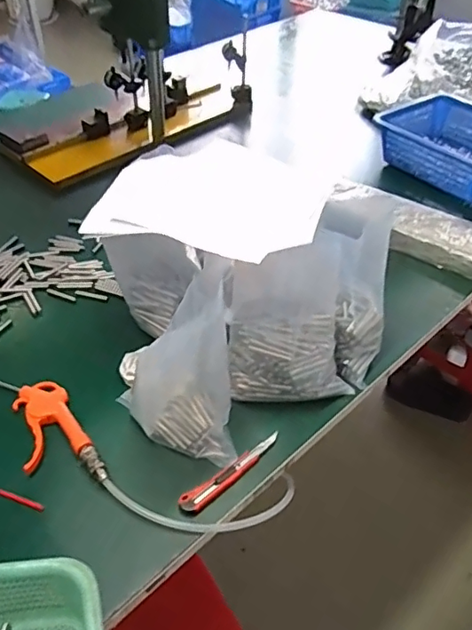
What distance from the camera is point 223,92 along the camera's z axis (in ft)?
5.143

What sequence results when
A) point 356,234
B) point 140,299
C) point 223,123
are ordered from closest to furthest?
point 356,234, point 140,299, point 223,123

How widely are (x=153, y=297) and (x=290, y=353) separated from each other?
215mm

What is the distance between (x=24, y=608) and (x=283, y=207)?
24.47 inches

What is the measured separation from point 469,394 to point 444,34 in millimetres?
1061

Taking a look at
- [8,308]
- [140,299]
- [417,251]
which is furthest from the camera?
[417,251]

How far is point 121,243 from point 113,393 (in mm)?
213

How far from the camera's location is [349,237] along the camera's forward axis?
654 millimetres

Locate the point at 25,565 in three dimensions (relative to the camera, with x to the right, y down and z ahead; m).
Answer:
(-0.185, 0.220, 0.457)

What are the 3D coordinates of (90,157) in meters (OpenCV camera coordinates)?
(-0.350, -0.375, 1.326)

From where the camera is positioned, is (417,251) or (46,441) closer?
(46,441)

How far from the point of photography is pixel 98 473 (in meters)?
0.632

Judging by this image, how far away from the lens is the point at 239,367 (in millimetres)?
734

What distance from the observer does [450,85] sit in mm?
1406

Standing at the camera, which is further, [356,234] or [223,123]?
[223,123]

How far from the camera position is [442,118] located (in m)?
1.338

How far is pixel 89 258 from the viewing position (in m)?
1.015

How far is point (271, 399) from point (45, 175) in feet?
2.634

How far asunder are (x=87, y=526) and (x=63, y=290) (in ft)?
1.445

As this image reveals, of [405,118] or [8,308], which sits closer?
[8,308]

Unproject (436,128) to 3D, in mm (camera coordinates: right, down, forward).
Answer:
(474, -438, 1341)

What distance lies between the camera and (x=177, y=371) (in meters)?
0.624

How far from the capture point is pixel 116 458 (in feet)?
2.301
